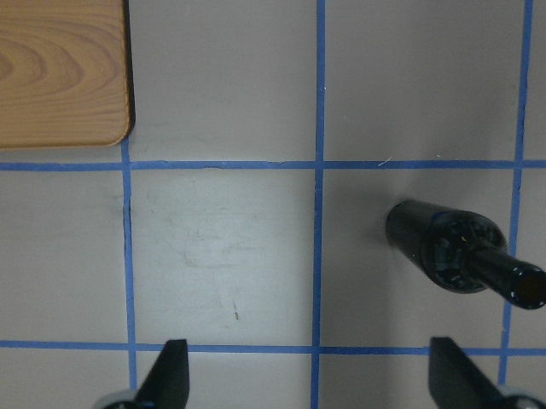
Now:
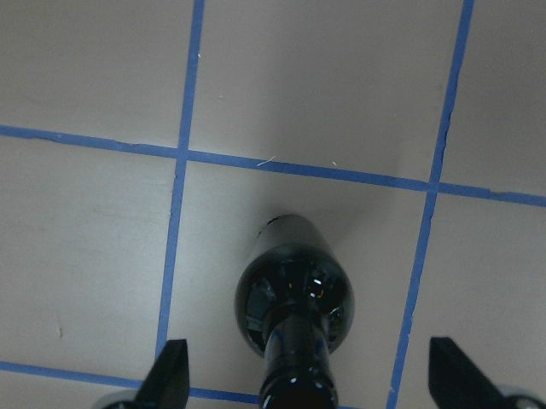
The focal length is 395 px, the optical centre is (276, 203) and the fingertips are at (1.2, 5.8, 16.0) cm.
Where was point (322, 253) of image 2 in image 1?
[472, 213]
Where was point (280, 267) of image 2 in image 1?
[450, 229]
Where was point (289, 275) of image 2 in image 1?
[460, 232]
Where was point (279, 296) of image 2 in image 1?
[454, 246]
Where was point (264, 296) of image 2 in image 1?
[444, 248]
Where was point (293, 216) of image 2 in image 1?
[411, 201]
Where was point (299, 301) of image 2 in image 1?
[476, 243]
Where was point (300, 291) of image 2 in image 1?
[473, 238]
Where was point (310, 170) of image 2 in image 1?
[420, 164]
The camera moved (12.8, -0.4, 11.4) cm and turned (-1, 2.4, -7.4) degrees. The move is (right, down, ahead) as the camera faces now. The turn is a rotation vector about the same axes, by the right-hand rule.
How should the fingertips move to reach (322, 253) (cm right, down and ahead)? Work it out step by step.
Same point in image 1: (472, 213)
Lens distortion: small
With the camera's turn undone = (472, 213) rotated by (1, -2.4, 7.4) degrees = (449, 230)
Parallax in x = 449 − 322 = 127 px
Pixels from centre = 449 − 276 = 173 px
Depth = (focal length × move right − pixels from centre × move ahead) ÷ parallax = (395 × 12.8 − 173 × 11.4) ÷ 127 = (5056 − 1972.2) ÷ 127 = 3083.8 ÷ 127 = 24.3 cm
Right of the camera = (x − centre x) × depth ÷ focal length = (322 − 276) × 24.3 ÷ 395 = 2.8 cm
Down from the camera = (y − centre y) × depth ÷ focal length = (253 − 203) × 24.3 ÷ 395 = 3.1 cm
From the fingertips = (right, down, depth) − fingertips = (2.8, 3.1, 24.3) − (1.2, 5.8, 16.0) = (1.6, -2.7, 8.3) cm
Would closing now pinch that exact spot? no
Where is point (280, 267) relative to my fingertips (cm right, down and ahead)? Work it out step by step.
Same point in image 1: (450, 229)
Lens distortion: small
With the camera's turn undone = (450, 229) rotated by (1, -2.4, 7.4) degrees = (426, 242)
Parallax in x = 426 − 280 = 146 px
Pixels from centre = 426 − 276 = 150 px
Depth = (focal length × move right − pixels from centre × move ahead) ÷ parallax = (395 × 12.8 − 150 × 11.4) ÷ 146 = (5056 − 1710) ÷ 146 = 3346 ÷ 146 = 22.9 cm
Right of the camera = (x − centre x) × depth ÷ focal length = (280 − 276) × 22.9 ÷ 395 = 0.2 cm
Down from the camera = (y − centre y) × depth ÷ focal length = (267 − 203) × 22.9 ÷ 395 = 3.7 cm
From the fingertips = (right, down, depth) − fingertips = (0.2, 3.7, 22.9) − (1.2, 5.8, 16.0) = (-1.0, -2.1, 6.9) cm
Would closing now pinch that exact spot? no
